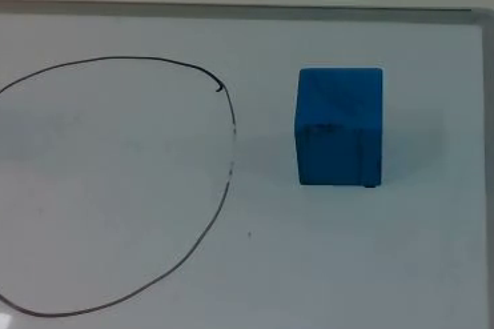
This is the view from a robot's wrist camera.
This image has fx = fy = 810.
> Find the true width of the blue cube at (341, 99). Use cm. Leave out the unit.
4.8
> So how long's the blue cube at (341, 99) in cm? Leave out the unit.
6.8
> Next, the distance between the whiteboard at (89, 176) and the blue cube at (341, 99). Use cm. Leave out the unit.
16.5
